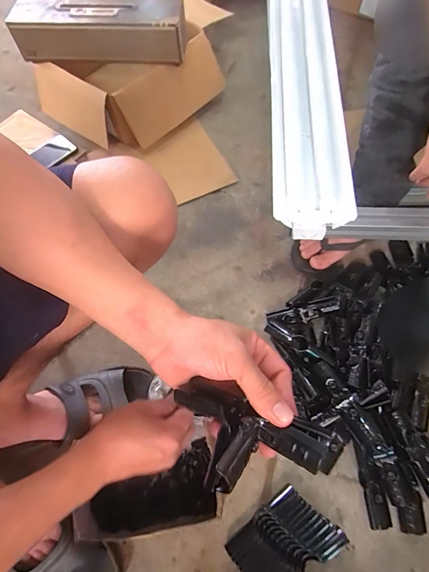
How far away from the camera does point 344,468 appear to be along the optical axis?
0.56m

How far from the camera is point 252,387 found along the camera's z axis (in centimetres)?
28.4

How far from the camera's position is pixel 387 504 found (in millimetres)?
524

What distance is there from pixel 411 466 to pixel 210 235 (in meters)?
0.56

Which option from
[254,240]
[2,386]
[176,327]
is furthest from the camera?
[254,240]

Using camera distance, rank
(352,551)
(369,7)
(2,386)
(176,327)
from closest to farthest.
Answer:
(176,327), (2,386), (352,551), (369,7)

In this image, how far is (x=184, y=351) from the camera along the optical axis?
29.4 centimetres

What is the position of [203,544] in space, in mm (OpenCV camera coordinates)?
(-17, 396, 523)

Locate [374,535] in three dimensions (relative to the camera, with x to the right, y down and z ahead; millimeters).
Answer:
(246, 383, 525)

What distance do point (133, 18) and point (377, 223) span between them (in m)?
0.72

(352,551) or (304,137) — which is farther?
(304,137)

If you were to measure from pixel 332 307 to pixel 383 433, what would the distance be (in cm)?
22.0

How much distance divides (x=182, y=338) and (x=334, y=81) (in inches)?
25.95

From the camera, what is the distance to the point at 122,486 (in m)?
0.55

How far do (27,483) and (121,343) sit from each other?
37.6 cm

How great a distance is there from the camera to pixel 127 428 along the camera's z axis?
36.5cm

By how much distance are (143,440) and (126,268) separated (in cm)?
18.4

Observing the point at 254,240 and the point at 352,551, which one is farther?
the point at 254,240

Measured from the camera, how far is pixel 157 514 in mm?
521

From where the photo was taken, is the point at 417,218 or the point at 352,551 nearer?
the point at 352,551

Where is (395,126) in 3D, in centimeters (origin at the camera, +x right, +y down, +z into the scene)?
(31.2, -27.6, 59.1)

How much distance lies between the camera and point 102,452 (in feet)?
1.13

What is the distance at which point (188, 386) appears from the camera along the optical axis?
12.53 inches
